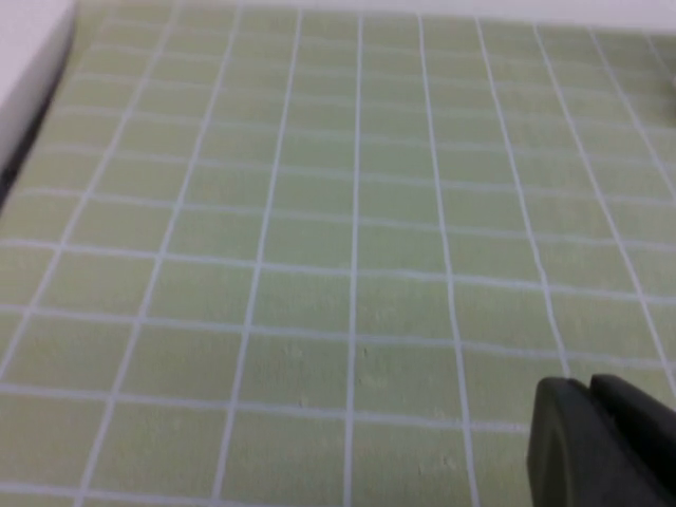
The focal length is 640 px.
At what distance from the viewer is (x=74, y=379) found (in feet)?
0.901

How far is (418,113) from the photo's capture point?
44.4 cm

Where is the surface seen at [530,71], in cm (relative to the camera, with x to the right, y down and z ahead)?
(15.2, -14.8, 49.6)

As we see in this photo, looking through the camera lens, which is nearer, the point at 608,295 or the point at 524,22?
the point at 608,295

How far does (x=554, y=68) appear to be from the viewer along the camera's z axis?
50.3cm

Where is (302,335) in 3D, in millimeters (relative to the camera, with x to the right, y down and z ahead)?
(-15, 35, 300)

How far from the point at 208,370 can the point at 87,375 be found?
51 millimetres

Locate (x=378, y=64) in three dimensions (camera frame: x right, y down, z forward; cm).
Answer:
(3.4, -15.0, 48.8)

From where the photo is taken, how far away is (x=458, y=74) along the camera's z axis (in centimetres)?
48.6

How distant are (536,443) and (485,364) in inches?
7.36

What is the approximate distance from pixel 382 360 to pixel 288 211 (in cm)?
11.2

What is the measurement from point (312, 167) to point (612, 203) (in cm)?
18.3

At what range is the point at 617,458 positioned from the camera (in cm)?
8.3

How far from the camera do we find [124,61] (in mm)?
464

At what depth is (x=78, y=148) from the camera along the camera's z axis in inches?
15.31

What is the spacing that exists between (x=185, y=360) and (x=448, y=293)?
0.440 ft

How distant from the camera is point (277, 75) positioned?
46.7cm

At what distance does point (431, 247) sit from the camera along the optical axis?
0.349m

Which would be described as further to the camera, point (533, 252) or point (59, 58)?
point (59, 58)

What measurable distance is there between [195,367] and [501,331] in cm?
14.5

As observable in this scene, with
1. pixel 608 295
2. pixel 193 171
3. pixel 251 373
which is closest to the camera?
pixel 251 373

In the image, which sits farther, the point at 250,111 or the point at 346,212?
the point at 250,111

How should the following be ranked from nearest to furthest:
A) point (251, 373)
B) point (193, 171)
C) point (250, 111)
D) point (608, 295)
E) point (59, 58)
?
1. point (251, 373)
2. point (608, 295)
3. point (193, 171)
4. point (250, 111)
5. point (59, 58)
